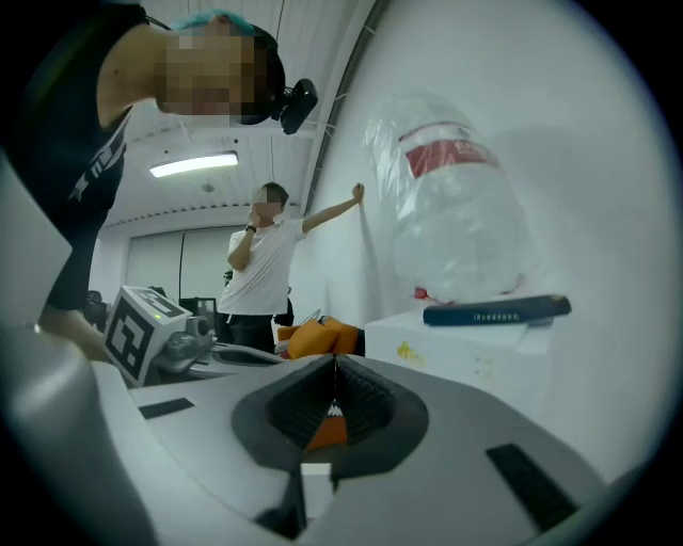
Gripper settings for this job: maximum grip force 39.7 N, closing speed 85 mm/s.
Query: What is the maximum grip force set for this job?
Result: The maximum grip force is set to 39.7 N.
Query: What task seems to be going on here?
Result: Someone wearing a head-mounted device seems to be handling or setting up gripper equipment, but the exact task isn't clear.
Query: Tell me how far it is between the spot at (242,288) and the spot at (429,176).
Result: 0.93 m
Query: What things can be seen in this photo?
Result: Two people, gripper jaws, a cube with black-and-white markers, a clear plastic bag, a white box, a ceiling light
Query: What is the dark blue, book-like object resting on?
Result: It is resting on a white box.
